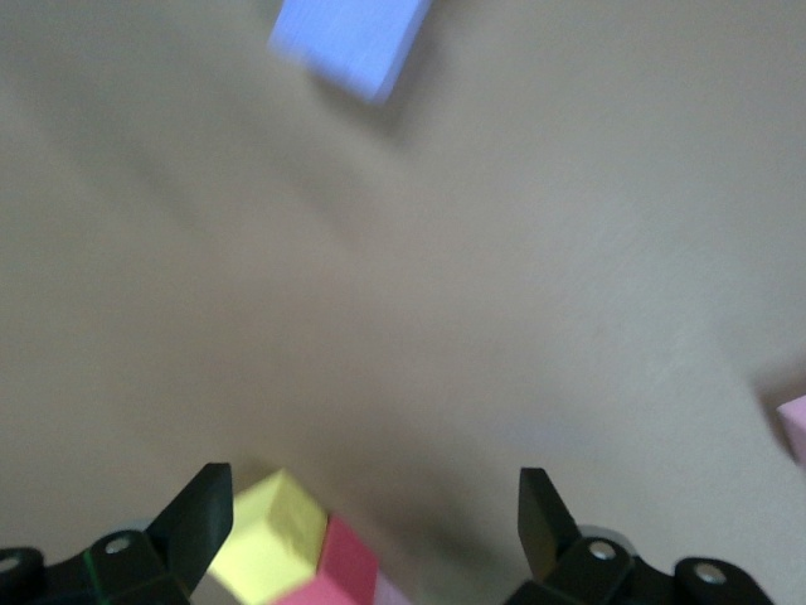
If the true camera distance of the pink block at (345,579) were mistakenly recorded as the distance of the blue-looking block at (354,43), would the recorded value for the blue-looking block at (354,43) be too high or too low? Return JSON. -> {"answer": "too high"}
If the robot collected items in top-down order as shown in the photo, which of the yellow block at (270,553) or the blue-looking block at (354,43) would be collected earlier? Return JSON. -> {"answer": "the blue-looking block"}
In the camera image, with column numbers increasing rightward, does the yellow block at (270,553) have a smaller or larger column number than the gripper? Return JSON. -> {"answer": "smaller"}
